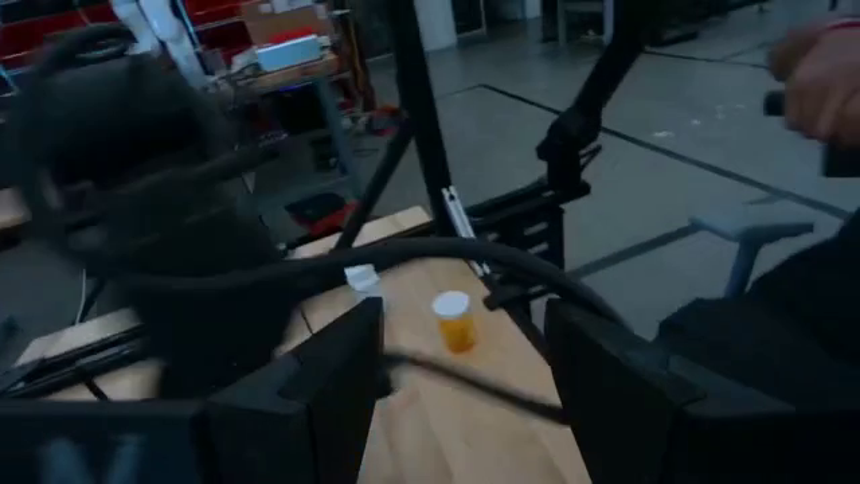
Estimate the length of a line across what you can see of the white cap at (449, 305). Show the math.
Actual size ≈ 4.3 cm
Edges: (433, 305), (468, 305)
Size in the image = 468 − 433 = 35 px
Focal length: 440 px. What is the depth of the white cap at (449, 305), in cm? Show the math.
Depth = focal length × actual size ÷ size in the image = 440 × 4.3 ÷ 35 = 54.1 cm
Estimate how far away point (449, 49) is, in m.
6.345
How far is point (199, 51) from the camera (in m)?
2.165
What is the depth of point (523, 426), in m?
0.453
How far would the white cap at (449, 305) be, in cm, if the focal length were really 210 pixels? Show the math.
Depth = focal length × actual size ÷ size in the image = 210 × 4.3 ÷ 35 = 25.8 cm
